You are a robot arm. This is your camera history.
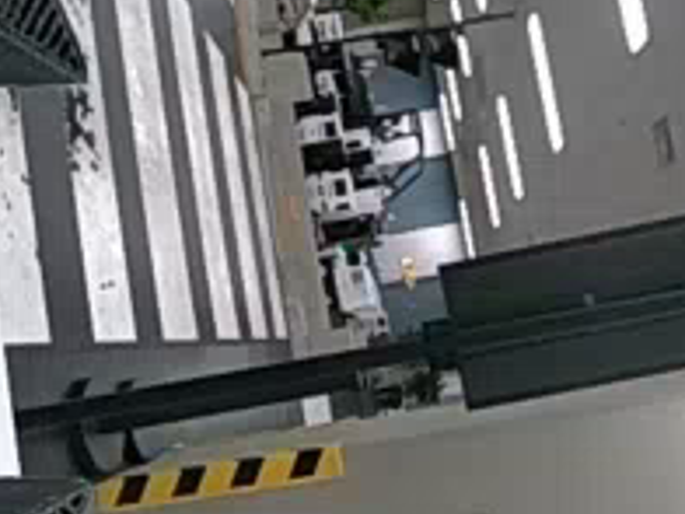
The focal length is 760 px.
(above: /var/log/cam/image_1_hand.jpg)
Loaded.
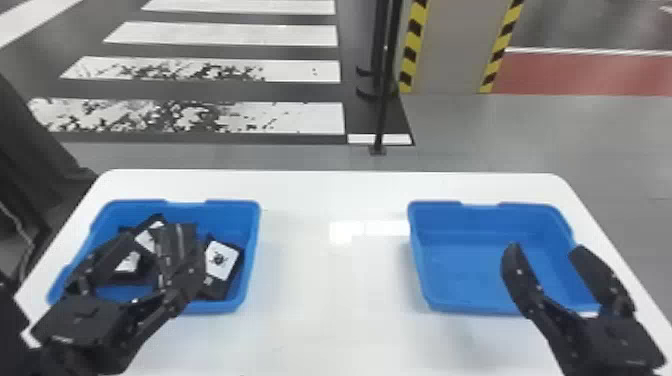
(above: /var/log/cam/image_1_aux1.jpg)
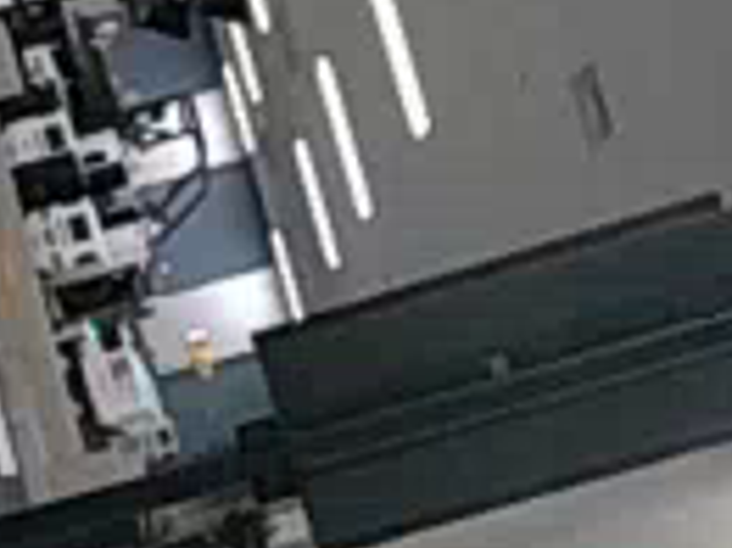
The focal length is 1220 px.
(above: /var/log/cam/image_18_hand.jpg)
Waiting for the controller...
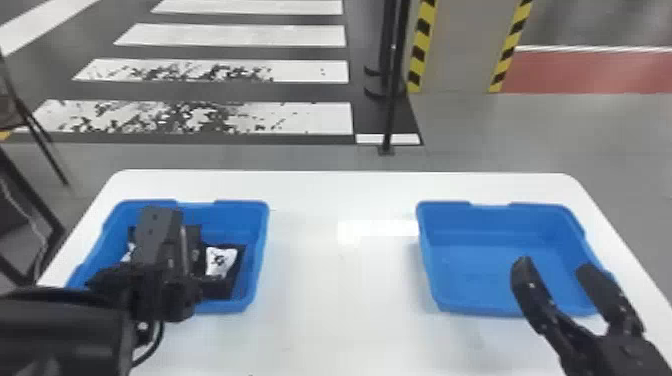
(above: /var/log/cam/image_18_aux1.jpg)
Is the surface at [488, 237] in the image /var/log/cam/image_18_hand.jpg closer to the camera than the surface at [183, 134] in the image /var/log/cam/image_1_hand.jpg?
No.

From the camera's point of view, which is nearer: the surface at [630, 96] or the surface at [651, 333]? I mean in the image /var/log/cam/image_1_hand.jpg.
The surface at [651, 333].

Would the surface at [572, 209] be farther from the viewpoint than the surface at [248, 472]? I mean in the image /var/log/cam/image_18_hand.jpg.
Yes.

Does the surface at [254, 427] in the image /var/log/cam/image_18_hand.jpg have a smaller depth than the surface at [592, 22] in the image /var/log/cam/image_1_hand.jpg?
Yes.

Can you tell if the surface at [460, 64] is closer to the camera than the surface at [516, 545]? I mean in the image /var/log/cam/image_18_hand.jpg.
No.

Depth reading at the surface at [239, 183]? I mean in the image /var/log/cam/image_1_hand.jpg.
Roughly 5.79 metres.

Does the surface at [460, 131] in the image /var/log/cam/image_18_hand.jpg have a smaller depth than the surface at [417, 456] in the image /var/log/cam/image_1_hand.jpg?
No.

